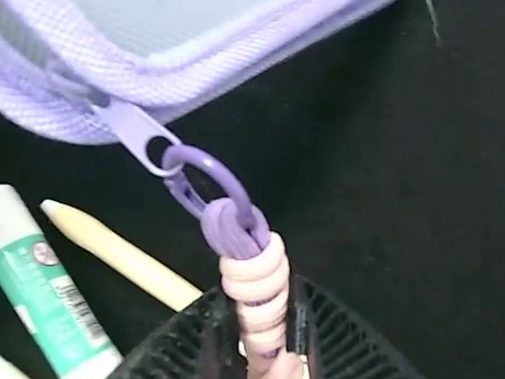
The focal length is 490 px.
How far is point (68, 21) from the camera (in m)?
0.13
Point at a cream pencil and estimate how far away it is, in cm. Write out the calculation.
Pixel: (120, 256)
Edge pixels: (109, 266), (127, 240)
Span in pixels = sqrt((127 - 109)**2 + (266 - 240)**2) = 32 px
Actual span ~ 1.1 cm
Distance from the camera = focal length * actual span / span in pixels = 490 * 1.1 / 32 = 16.8 cm
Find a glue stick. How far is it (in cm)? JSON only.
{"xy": [37, 282], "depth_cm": 16.9}
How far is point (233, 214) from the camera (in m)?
0.12
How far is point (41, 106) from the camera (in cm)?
14.4
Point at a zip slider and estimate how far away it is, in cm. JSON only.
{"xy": [128, 131], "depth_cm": 13.7}
